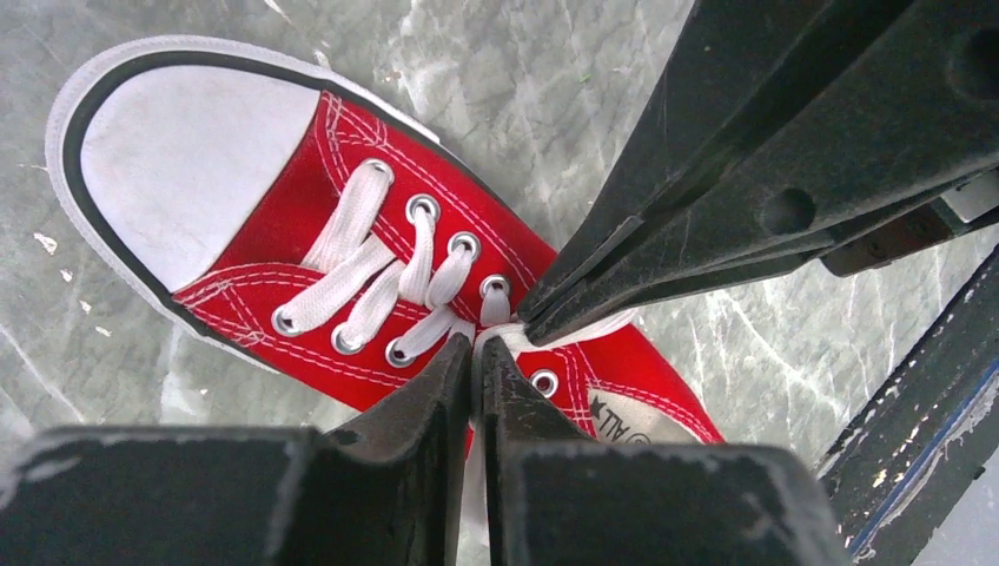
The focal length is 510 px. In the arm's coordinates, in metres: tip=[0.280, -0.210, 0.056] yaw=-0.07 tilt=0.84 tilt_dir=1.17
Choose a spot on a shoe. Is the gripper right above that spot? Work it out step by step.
Shoe: pixel (269, 199)
Spot straight below the gripper: (438, 317)
Gap right in the picture ≈ -0.055 m
Gap up in the picture ≈ 0.041 m
Picture right, in the arm's axes = (cos(yaw), sin(yaw)) = (cos(-0.07), sin(-0.07)) = (0.998, -0.070)
Picture up, in the arm's axes = (-sin(yaw), cos(yaw)) = (0.070, 0.998)
Move = gap right × picture right + gap up × picture up = -0.055 × (0.998, -0.070) + 0.041 × (0.070, 0.998) = (-0.052, 0.045) m
Target = tip + move = (0.280, -0.210) + (-0.052, 0.045) = (0.228, -0.165) m
Distance to move = √((-0.052)² + 0.045²) = 0.069 m
Lined up (within 0.02 m)? 0.069 ≥ 0.02, so no
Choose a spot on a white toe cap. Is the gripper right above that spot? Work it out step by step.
White toe cap: pixel (196, 130)
Spot straight below the gripper: (438, 317)
Gap right in the picture ≈ -0.071 m
Gap up in the picture ≈ 0.057 m
Picture right, in the arm's axes = (cos(yaw), sin(yaw)) = (cos(-0.07), sin(-0.07)) = (0.998, -0.070)
Picture up, in the arm's axes = (-sin(yaw), cos(yaw)) = (0.070, 0.998)
Move = gap right × picture right + gap up × picture up = -0.071 × (0.998, -0.070) + 0.057 × (0.070, 0.998) = (-0.067, 0.062) m
Target = tip + move = (0.280, -0.210) + (-0.067, 0.062) = (0.213, -0.148) m
Distance to move = √((-0.067)² + 0.062²) = 0.091 m
Lined up (within 0.02 m)? 0.091 ≥ 0.02, so no
